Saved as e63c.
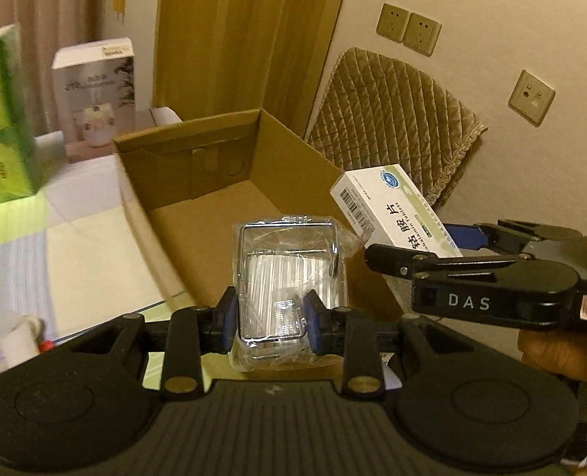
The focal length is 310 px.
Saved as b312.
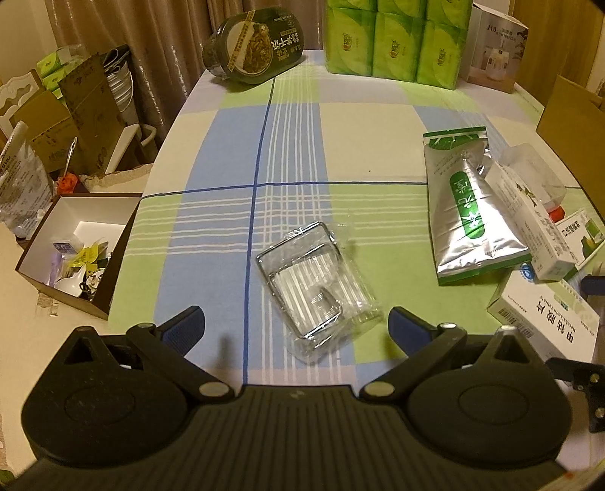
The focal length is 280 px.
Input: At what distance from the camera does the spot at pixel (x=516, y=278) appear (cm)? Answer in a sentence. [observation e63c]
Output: The distance between the lens and the spot at pixel (x=516, y=278) is 11.3 cm.
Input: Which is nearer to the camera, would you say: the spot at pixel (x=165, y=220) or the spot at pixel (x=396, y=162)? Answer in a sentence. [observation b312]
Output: From the camera's viewpoint, the closer of the spot at pixel (x=165, y=220) and the spot at pixel (x=396, y=162) is the spot at pixel (x=165, y=220).
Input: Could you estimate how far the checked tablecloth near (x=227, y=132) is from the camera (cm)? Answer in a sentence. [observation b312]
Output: Judging by eye, the checked tablecloth near (x=227, y=132) is 31.7 cm from the camera.
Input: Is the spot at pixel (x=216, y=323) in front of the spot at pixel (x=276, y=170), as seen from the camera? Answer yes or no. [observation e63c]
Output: yes
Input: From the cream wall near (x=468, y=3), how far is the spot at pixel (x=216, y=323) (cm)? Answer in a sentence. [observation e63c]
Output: The segment joining the cream wall near (x=468, y=3) and the spot at pixel (x=216, y=323) has a length of 71.7 cm.
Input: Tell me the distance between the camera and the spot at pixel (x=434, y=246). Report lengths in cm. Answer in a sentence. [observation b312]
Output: The estimated depth of the spot at pixel (x=434, y=246) from the camera is 20.7 cm.
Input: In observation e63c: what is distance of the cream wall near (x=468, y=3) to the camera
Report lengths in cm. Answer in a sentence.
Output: The estimated depth of the cream wall near (x=468, y=3) from the camera is 43.0 cm.
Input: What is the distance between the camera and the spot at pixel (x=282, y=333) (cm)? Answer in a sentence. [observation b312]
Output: The camera depth at the spot at pixel (x=282, y=333) is 17.7 cm.
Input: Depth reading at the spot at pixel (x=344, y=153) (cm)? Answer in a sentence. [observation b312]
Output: The distance from the camera to the spot at pixel (x=344, y=153) is 28.6 cm.
